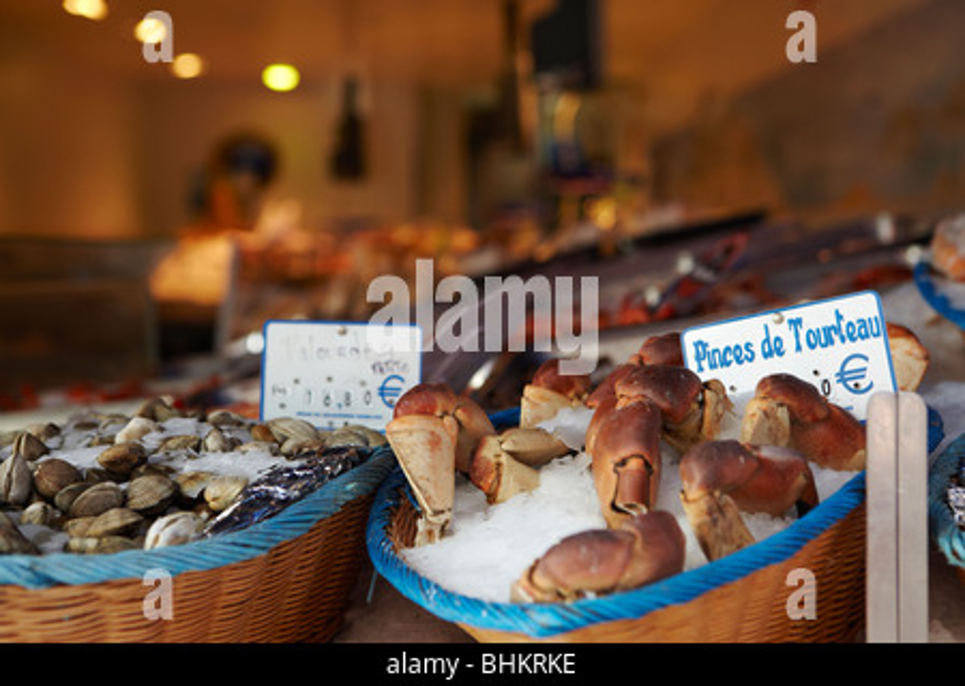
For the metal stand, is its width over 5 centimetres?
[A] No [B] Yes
A
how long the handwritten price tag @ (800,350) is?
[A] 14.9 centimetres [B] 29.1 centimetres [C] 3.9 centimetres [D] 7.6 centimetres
A
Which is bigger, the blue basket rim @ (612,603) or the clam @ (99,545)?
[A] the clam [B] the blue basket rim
B
